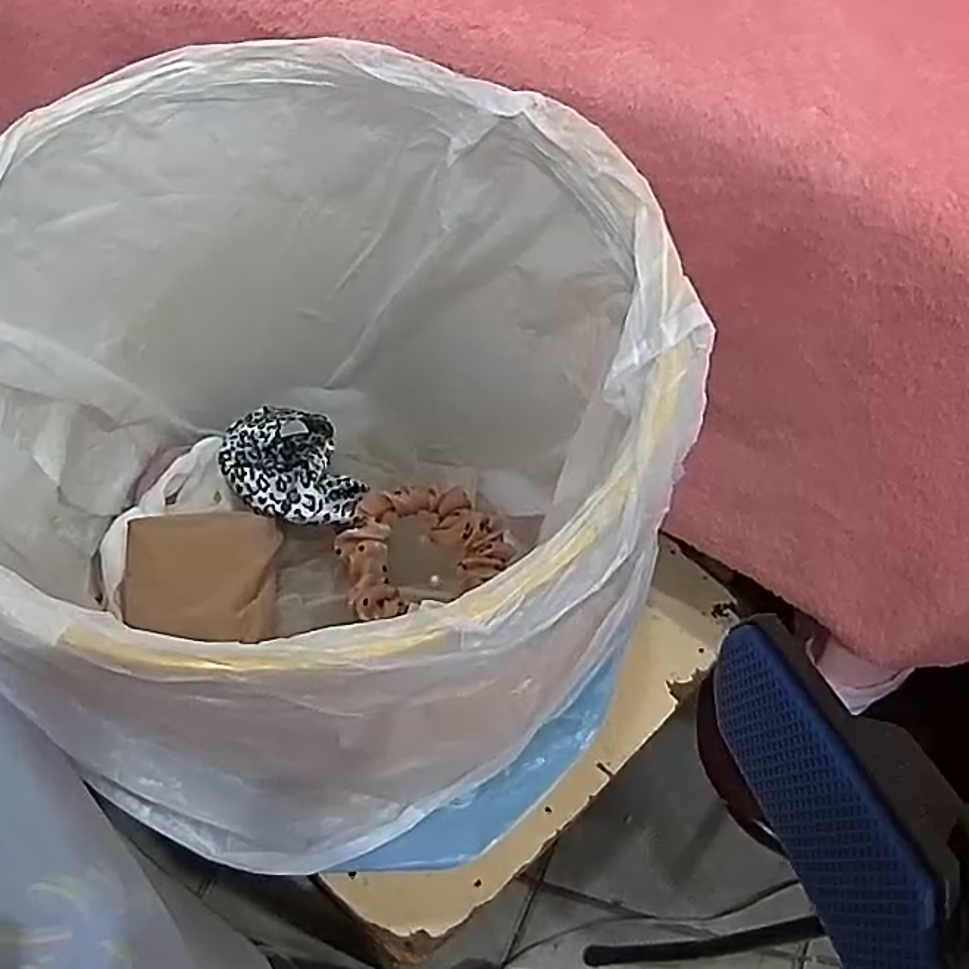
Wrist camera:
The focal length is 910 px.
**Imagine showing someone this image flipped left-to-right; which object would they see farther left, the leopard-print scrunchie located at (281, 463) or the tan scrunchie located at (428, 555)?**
the tan scrunchie

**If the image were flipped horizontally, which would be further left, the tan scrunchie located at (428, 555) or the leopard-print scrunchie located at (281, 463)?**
the tan scrunchie

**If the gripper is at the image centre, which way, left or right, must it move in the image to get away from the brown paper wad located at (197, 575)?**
right

